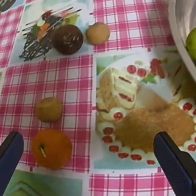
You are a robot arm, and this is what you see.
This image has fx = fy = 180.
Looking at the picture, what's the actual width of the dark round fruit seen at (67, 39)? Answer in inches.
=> approximately 1.3 inches
